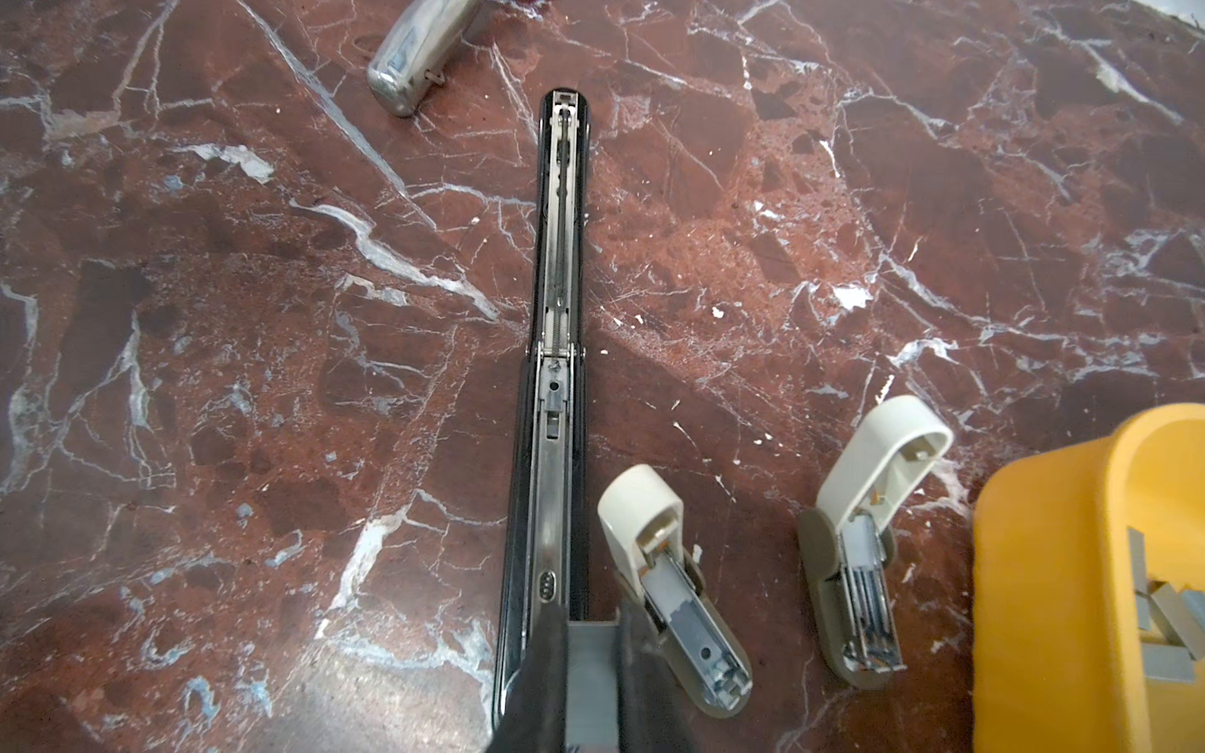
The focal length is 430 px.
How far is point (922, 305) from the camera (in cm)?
23.7
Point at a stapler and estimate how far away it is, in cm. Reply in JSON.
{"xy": [901, 440], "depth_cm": 13.9}
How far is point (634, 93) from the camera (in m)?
0.268
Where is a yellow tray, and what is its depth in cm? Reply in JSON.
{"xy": [1064, 694], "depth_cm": 13.8}
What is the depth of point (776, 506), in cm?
19.7
